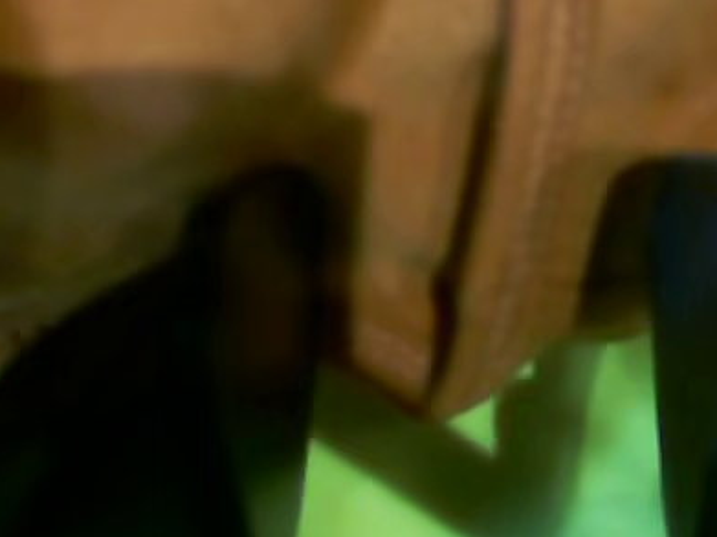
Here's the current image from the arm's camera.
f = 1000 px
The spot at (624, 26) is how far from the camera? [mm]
The depth is 112 mm.
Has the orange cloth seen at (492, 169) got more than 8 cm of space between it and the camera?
Yes.
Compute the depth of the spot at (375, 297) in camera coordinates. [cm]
Close to 11.6 cm.
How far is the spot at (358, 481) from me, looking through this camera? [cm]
Roughly 12.7 cm.
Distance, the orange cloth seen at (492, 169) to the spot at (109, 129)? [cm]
My estimate is 4.2 cm.
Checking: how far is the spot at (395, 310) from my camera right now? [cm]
11.6 cm or so.
